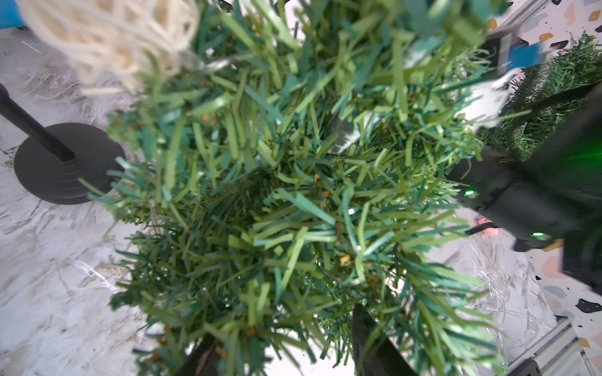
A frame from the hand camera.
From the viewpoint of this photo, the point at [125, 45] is 5.2 centimetres away.
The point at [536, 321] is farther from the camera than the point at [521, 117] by 19.2 centimetres.
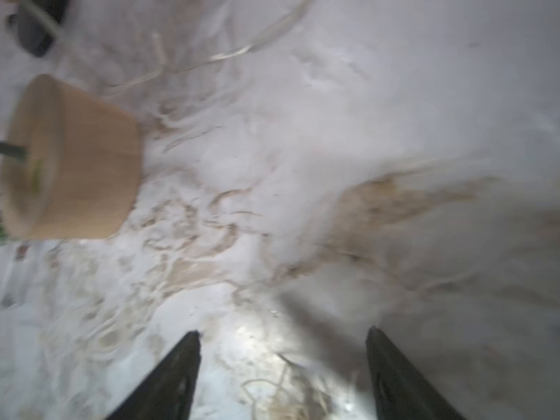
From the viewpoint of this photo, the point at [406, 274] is 9.4 centimetres away.
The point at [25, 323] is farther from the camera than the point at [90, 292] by 5.4 centimetres.
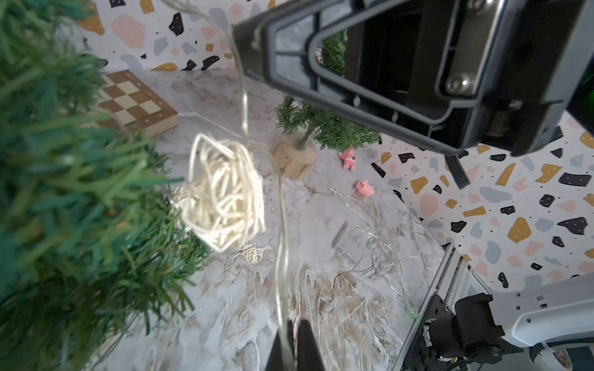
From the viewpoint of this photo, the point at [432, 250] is 63.9 centimetres away.
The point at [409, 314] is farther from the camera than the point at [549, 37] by 40.8 centimetres.
